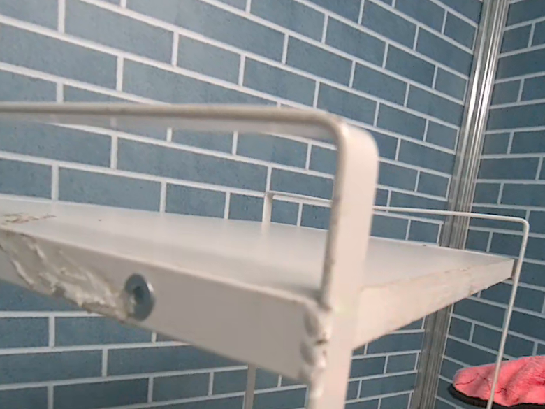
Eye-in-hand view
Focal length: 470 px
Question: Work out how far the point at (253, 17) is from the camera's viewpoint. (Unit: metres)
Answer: 0.677 metres.

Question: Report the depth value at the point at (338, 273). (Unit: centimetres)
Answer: 6.6 centimetres.

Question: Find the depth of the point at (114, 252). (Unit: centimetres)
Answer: 9.3 centimetres.

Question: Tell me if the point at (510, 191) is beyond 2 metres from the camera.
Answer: No.

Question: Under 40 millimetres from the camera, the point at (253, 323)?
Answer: No.

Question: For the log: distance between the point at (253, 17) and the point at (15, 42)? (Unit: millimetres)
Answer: 289 millimetres.

